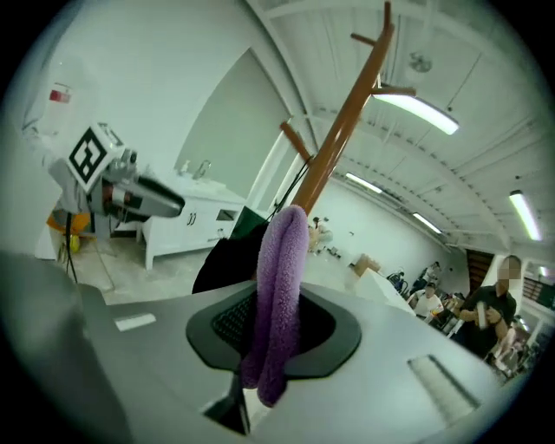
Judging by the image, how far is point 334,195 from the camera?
435.3 centimetres

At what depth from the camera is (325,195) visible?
14.724 feet

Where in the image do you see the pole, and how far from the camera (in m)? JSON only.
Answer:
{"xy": [347, 122], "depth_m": 0.155}

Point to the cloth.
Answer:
(277, 296)

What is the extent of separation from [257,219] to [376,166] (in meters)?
3.148

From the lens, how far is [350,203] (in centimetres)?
410.5

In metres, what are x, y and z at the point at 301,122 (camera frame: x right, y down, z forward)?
(0.483, -1.938, 2.329)

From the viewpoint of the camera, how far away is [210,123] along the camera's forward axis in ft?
3.970

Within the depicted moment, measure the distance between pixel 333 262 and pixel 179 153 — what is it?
435.5 centimetres

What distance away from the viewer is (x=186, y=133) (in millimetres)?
994

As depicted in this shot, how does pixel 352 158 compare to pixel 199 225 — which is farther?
pixel 352 158

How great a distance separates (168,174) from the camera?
0.932 meters

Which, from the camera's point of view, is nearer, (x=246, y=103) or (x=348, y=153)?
(x=246, y=103)

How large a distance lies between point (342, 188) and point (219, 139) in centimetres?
407.5

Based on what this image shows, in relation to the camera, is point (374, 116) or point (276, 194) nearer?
point (374, 116)

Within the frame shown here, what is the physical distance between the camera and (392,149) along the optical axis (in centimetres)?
183.2

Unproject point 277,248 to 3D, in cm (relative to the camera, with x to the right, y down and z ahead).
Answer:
(0.0, 2.2, 9.2)

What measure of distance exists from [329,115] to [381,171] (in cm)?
200.4

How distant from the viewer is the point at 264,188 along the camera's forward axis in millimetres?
2543
